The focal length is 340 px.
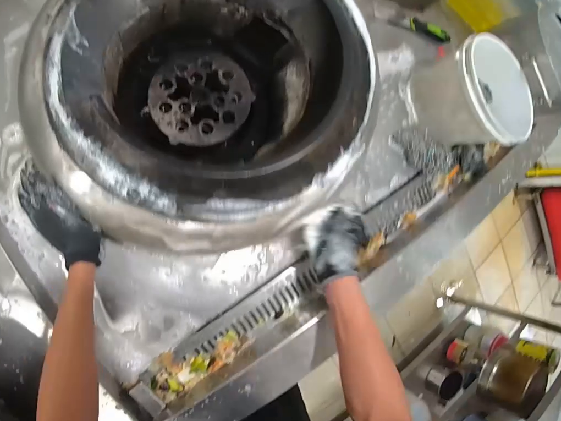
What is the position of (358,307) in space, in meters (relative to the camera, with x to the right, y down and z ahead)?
(0.104, 0.125, 0.422)

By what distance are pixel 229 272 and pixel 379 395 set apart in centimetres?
29.3

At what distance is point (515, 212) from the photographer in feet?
6.105

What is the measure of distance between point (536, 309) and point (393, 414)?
2.451 meters

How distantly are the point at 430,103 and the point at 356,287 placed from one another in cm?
39.1

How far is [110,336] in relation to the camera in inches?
18.11

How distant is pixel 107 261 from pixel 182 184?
0.214 metres

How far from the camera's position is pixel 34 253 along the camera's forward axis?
0.412m

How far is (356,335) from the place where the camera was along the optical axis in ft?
1.332

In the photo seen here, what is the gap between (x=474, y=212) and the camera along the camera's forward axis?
62.3cm

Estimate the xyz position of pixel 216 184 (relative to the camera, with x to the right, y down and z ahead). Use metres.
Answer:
(-0.072, -0.031, 0.376)

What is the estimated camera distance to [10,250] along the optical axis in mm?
388

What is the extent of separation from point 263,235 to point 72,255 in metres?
0.265

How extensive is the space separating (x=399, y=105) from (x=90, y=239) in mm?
591

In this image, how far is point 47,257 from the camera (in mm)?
425

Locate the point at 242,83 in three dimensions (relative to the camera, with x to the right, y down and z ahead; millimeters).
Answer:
(-69, -248, 622)

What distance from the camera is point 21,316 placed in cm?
35.7

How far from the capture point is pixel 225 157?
72.1cm
